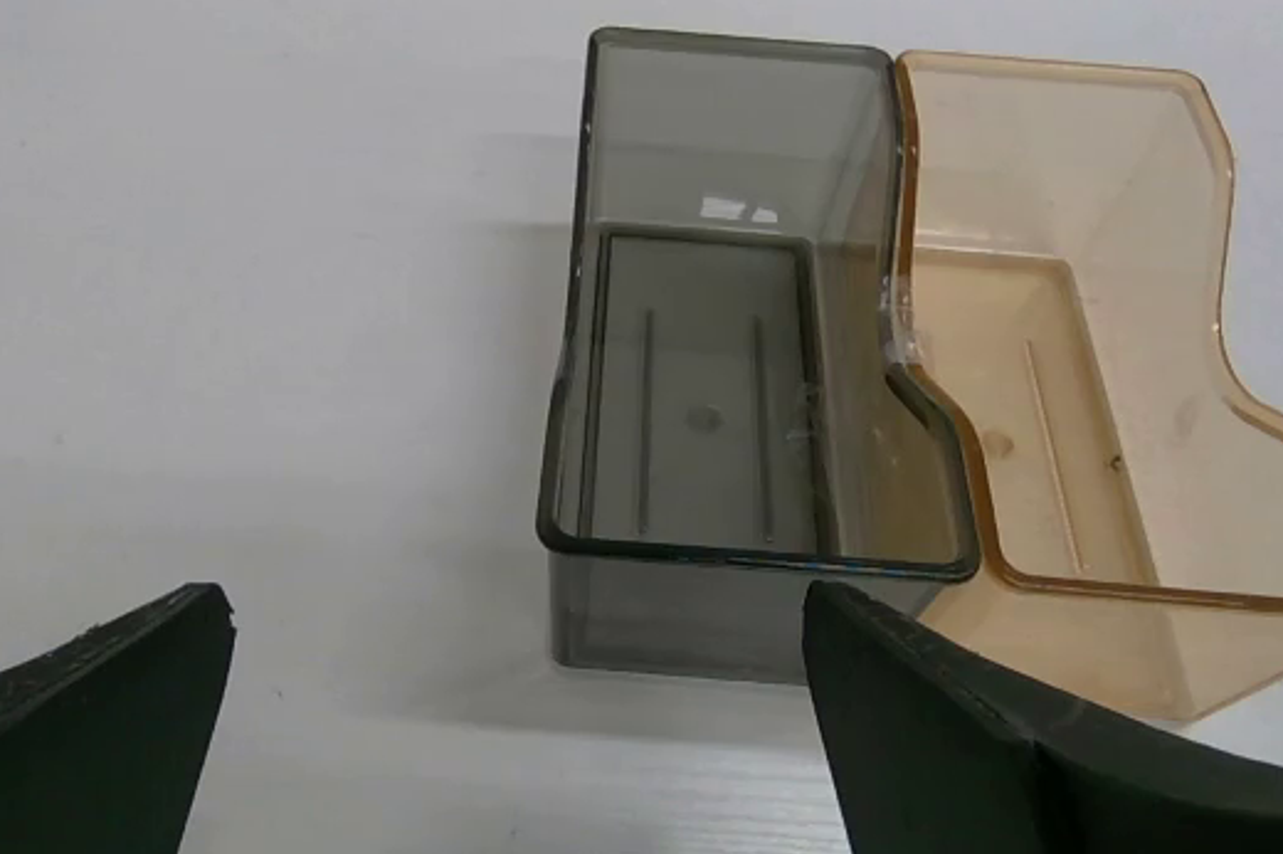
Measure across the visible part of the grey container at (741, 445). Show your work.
Actual size ≈ 16.5 cm
Opposite edges: (747, 678), (791, 43)
Apparent size = √((791 − 747)² + (678 − 43)²) = 637 px
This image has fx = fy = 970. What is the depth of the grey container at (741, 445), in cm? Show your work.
Distance from the camera = focal length × actual size ÷ apparent size = 970 × 16.5 ÷ 637 = 25.1 cm
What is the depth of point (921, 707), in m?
0.10
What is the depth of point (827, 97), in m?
0.26
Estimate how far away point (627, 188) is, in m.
0.29
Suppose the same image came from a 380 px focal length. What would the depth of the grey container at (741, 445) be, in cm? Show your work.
Distance from the camera = focal length × actual size ÷ apparent size = 380 × 16.5 ÷ 637 = 9.8 cm
